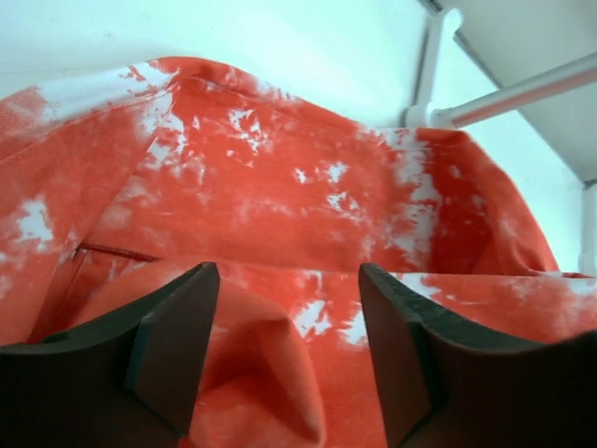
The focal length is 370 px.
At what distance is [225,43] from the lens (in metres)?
0.296

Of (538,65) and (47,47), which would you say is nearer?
(47,47)

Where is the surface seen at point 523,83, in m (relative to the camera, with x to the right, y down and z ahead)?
(0.208, -0.136, 0.336)

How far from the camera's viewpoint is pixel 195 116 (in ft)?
0.858

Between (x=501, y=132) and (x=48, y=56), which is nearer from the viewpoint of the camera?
(x=48, y=56)

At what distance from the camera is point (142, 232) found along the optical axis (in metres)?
0.229

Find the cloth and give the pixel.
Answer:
[281,365]

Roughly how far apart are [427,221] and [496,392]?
33.2 cm

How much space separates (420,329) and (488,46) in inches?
24.98

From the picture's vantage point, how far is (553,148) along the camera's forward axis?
2.409 ft

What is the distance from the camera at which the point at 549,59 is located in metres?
0.563

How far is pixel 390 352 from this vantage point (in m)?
0.103

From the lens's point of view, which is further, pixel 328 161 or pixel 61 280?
pixel 328 161

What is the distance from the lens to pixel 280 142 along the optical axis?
30.5 centimetres

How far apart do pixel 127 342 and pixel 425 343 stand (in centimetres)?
6.2

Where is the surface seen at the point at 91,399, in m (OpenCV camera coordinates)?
(-0.036, 0.030, 0.063)

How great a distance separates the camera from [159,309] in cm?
9.4

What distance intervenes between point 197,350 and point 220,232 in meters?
0.147
